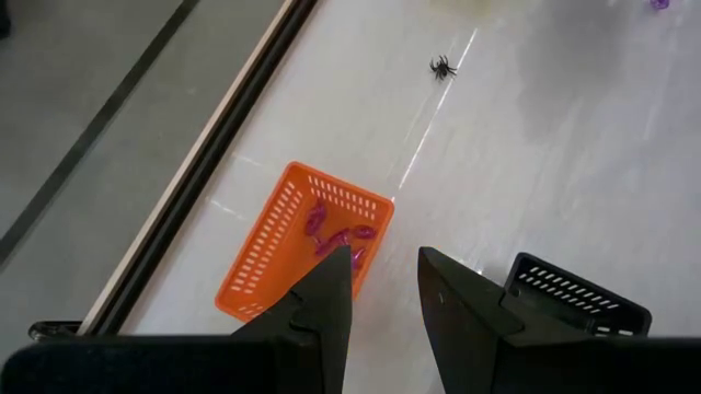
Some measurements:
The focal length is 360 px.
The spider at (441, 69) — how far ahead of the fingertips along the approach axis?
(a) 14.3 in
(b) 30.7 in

(a)

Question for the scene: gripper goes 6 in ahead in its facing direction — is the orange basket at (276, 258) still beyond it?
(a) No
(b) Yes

(b)

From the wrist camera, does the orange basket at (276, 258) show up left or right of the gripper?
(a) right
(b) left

(b)

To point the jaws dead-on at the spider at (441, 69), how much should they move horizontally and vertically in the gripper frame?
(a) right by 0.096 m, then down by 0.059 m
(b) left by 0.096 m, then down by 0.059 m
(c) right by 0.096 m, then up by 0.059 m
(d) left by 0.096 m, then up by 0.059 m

(c)

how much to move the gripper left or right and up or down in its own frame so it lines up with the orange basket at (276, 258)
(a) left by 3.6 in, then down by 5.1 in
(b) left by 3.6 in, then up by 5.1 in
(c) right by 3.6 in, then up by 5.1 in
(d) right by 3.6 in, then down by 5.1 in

(a)

